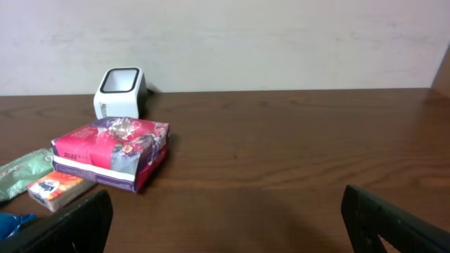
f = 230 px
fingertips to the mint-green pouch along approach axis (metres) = 0.20
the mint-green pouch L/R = left
